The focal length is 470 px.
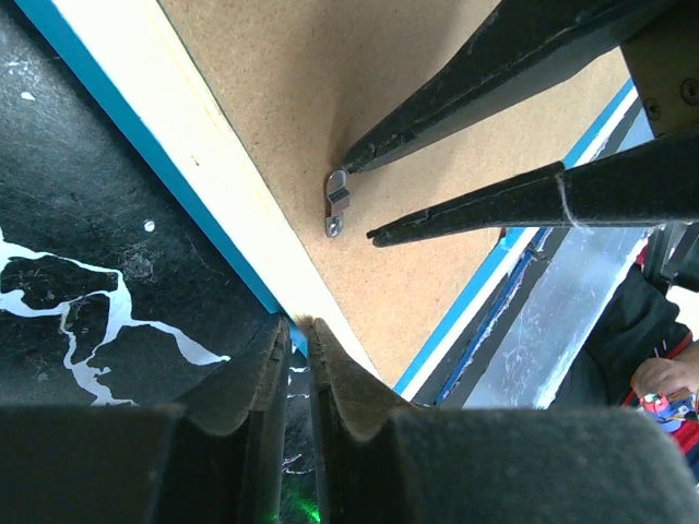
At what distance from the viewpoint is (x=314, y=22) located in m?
0.111

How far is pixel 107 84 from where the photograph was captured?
0.271 feet

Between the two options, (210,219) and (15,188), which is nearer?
(15,188)

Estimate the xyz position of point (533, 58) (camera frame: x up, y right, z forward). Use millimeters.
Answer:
(37, 33, 89)

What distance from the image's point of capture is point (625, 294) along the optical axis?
953 millimetres

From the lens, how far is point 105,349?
0.118 meters

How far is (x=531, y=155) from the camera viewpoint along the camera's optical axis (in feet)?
0.809

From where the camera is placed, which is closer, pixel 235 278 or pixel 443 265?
pixel 235 278

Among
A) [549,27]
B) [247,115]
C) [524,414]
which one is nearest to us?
[524,414]

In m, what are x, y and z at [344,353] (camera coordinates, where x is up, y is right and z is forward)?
(-0.021, -0.001, 0.109)

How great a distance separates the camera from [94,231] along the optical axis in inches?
4.05

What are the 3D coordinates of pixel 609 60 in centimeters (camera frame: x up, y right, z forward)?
(11.3, 14.5, 27.7)

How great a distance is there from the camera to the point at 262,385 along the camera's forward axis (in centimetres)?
8.8

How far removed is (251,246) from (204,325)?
0.122 ft

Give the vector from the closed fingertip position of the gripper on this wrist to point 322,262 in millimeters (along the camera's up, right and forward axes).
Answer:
(19, 8, 6)

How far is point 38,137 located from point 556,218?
103 mm

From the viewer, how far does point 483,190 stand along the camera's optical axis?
0.357 feet

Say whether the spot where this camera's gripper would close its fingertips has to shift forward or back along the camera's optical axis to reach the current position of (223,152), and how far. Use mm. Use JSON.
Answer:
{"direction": "back", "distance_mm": 45}

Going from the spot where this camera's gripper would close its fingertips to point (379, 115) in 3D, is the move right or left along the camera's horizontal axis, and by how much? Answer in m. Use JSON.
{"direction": "right", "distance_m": 0.026}

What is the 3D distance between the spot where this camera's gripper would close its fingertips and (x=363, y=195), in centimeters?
4.6

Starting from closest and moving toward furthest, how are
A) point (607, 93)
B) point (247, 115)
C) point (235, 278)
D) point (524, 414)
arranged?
point (524, 414), point (247, 115), point (235, 278), point (607, 93)

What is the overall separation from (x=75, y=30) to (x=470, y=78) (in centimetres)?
7.3

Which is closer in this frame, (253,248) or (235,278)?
(253,248)

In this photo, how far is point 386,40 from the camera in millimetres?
133

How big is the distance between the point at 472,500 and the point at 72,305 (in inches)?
4.15

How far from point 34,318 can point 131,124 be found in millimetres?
50
